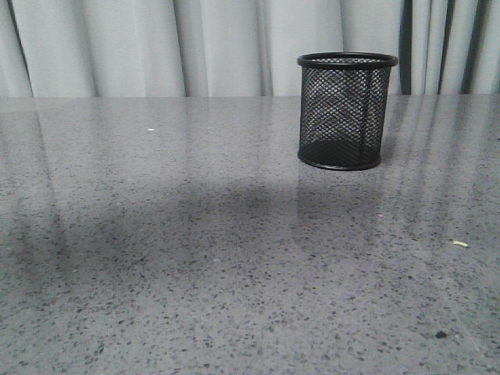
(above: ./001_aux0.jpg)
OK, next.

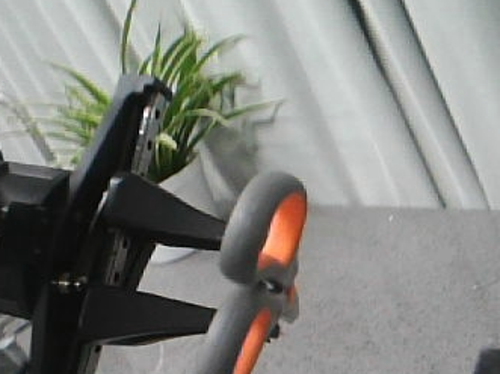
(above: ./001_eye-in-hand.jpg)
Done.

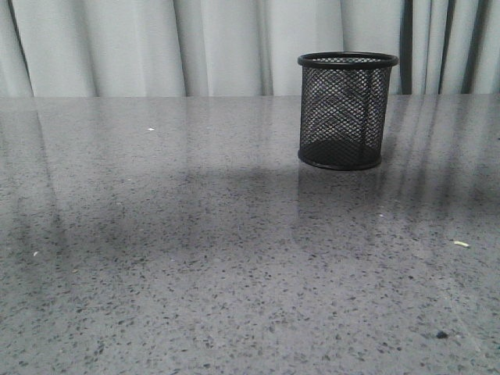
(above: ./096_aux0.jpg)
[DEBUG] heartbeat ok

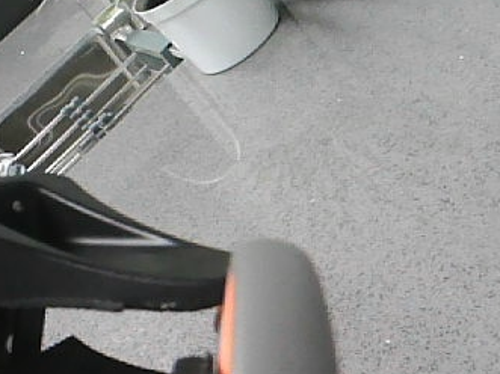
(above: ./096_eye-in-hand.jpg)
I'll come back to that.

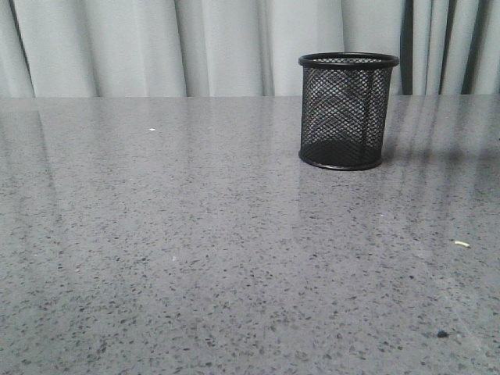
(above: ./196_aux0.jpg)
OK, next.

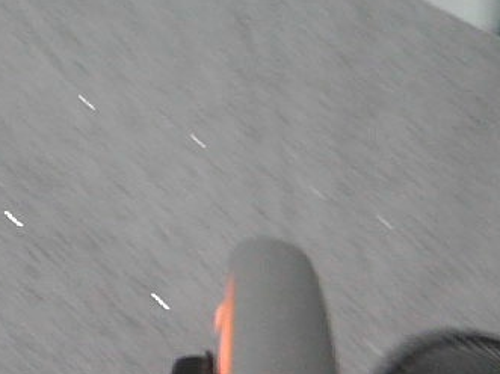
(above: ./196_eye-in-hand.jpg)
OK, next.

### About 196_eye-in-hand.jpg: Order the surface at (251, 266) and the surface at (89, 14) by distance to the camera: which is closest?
surface at (251, 266)

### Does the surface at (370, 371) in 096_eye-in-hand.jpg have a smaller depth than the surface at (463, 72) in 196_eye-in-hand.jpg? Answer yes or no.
Yes.

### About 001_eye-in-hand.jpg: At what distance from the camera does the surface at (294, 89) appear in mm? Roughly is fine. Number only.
1035

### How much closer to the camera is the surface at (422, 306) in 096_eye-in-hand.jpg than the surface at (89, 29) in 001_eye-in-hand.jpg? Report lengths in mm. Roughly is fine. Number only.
856

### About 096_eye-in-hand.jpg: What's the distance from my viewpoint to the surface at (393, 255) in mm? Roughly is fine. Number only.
568

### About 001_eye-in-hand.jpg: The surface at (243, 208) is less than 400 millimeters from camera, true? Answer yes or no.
Yes.

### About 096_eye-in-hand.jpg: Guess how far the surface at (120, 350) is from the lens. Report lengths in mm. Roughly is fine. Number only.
702

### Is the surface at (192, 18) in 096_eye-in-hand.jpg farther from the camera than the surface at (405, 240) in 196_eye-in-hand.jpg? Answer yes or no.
Yes.

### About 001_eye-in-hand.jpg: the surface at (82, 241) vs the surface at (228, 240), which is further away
surface at (82, 241)

